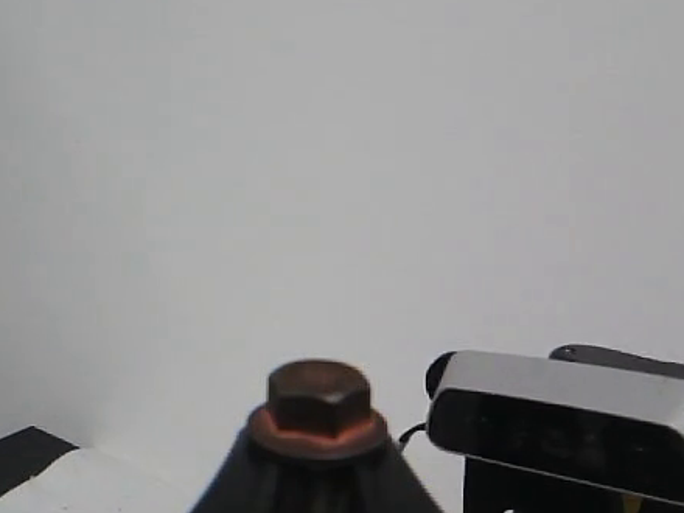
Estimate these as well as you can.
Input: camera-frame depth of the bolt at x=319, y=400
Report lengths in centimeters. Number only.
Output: 10.4
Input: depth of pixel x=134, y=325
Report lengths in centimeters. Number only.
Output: 74.6
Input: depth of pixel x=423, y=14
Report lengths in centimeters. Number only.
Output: 61.6
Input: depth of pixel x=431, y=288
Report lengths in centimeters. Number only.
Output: 65.1
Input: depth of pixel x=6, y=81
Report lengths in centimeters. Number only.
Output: 74.1
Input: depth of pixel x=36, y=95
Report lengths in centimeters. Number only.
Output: 73.4
